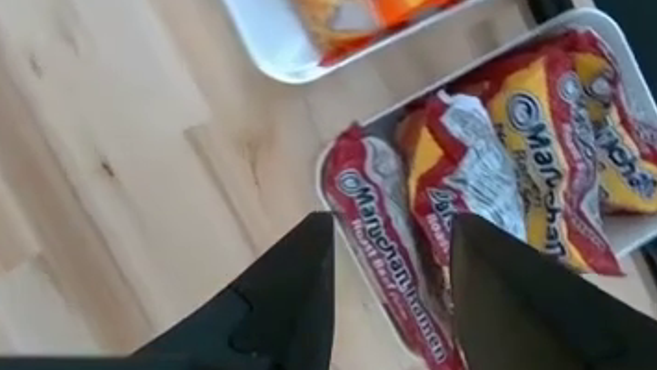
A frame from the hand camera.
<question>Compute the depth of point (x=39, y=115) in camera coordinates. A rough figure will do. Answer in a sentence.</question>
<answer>In camera coordinates, point (x=39, y=115) has a depth of 15 in.</answer>
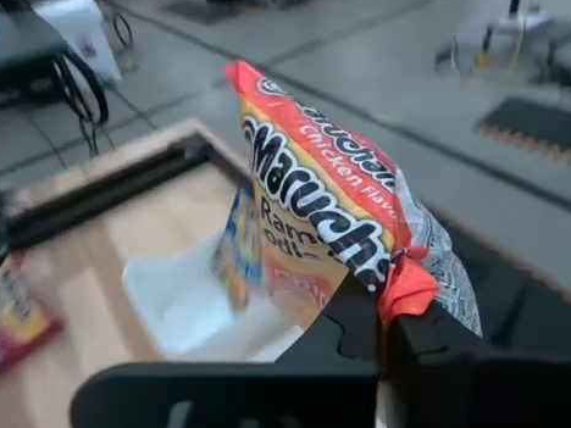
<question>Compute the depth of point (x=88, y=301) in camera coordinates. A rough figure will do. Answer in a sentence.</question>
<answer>In camera coordinates, point (x=88, y=301) has a depth of 20 in.</answer>
